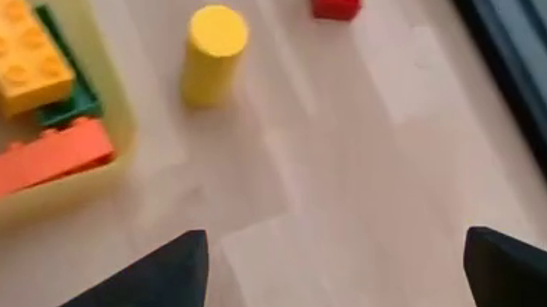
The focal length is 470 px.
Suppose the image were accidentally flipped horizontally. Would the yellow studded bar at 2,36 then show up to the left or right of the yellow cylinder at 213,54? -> right
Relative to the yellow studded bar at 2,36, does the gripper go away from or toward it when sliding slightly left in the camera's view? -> toward
